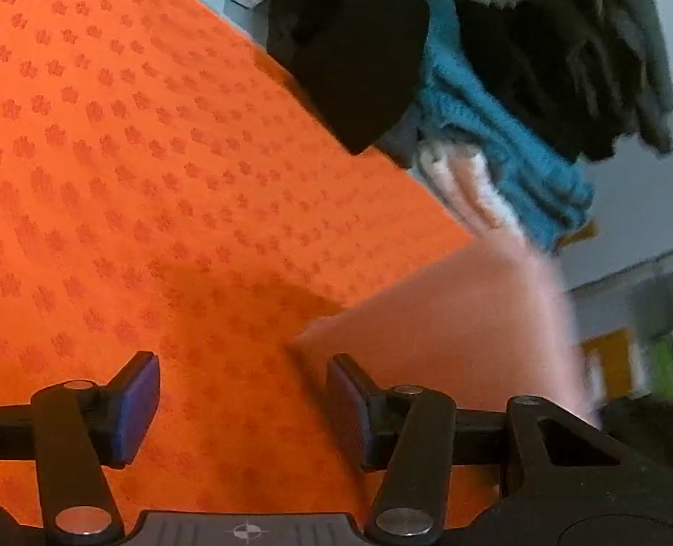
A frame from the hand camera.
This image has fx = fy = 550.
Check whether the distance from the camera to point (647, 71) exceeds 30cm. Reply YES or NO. YES.
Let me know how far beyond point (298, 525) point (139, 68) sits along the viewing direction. About 24.2cm.
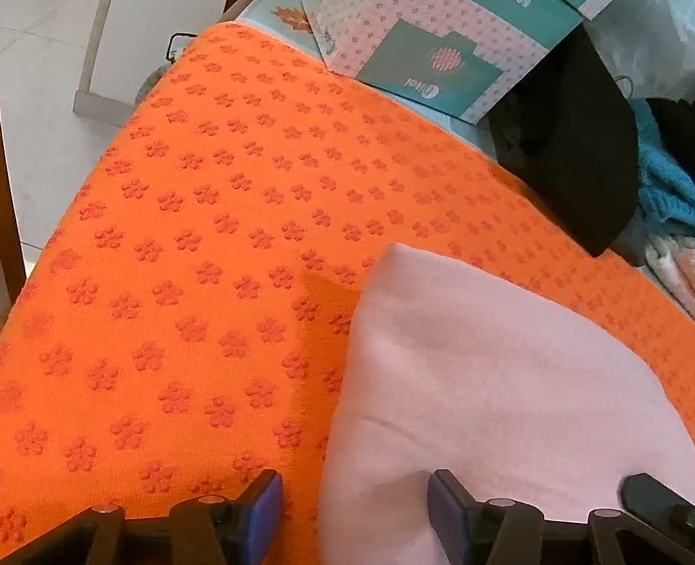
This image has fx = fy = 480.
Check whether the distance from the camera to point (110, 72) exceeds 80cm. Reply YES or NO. YES.
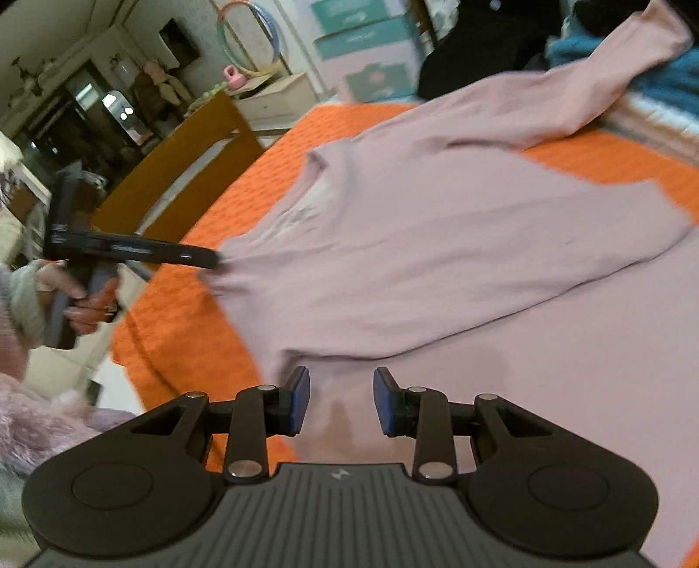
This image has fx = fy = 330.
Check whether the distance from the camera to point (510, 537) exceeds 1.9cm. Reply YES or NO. YES.
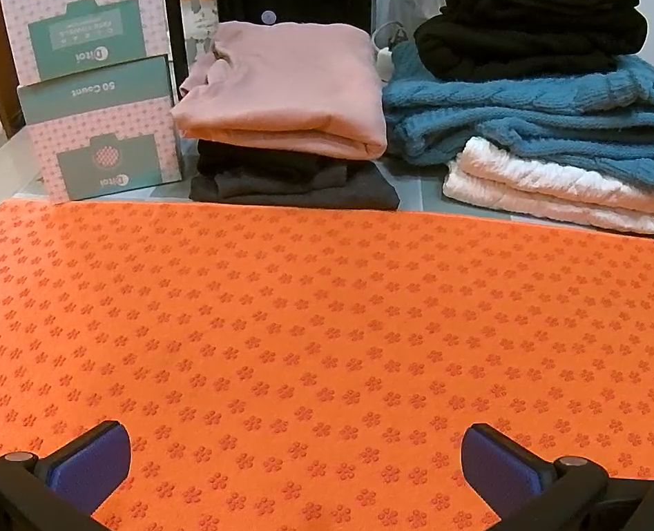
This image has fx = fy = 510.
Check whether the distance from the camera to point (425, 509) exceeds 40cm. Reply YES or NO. NO.
